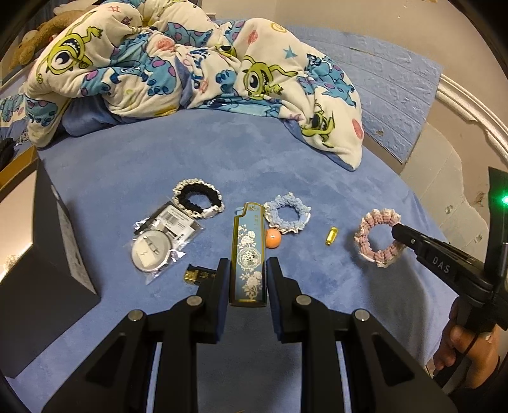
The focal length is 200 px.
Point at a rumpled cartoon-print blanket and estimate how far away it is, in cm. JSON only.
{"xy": [190, 64], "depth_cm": 46.5}
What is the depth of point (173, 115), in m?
0.512
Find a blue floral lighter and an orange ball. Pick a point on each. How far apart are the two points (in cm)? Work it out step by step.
Blue floral lighter: pixel (248, 254), depth ≈ 12.5 cm
Orange ball: pixel (273, 238), depth ≈ 23.1 cm
Gap across the image ≈ 3.0 cm
Depth gap = 23.1 - 12.5 = 10.6 cm
Straight-line distance = √(gap across the image² + depth gap²) = √(3.0² + 10.6²) = 11.0 cm
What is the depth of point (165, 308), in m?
0.179
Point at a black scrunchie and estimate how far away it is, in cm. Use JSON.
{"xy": [198, 202], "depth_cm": 27.8}
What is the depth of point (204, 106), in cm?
54.5
